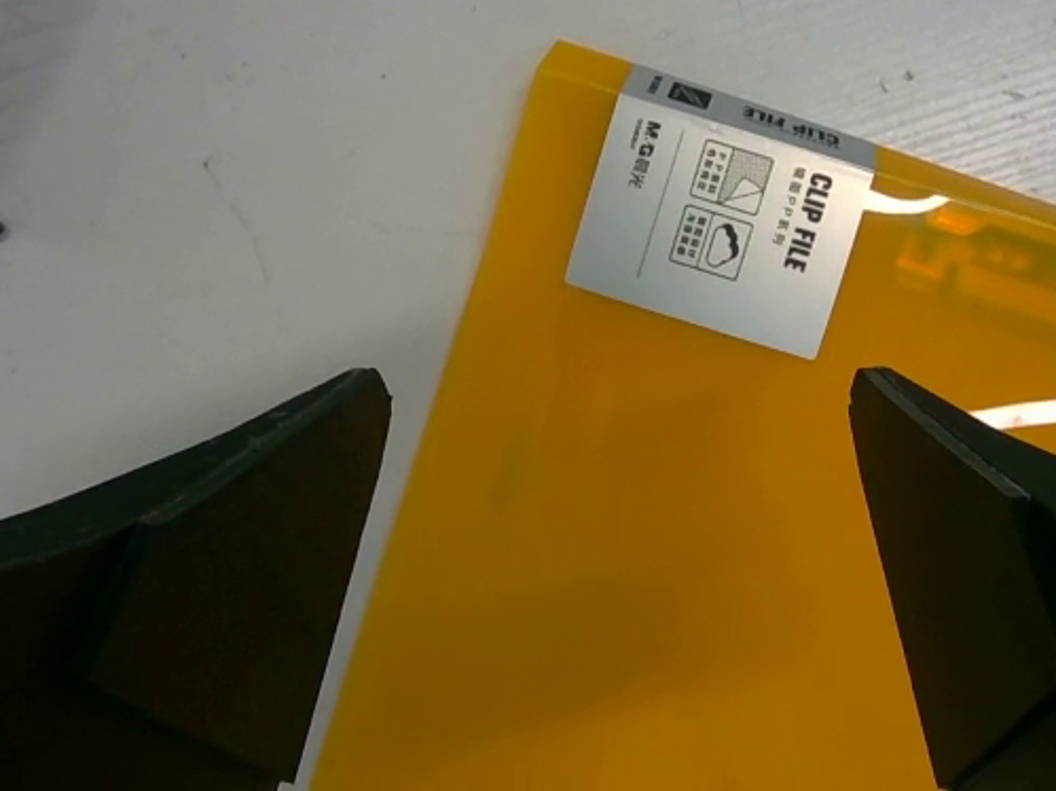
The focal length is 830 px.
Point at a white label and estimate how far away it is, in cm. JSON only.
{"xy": [718, 225], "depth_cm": 21.6}
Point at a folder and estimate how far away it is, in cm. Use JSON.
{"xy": [629, 595], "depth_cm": 23.0}
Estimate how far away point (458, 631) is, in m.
0.231
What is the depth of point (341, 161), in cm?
23.4
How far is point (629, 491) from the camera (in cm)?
23.0
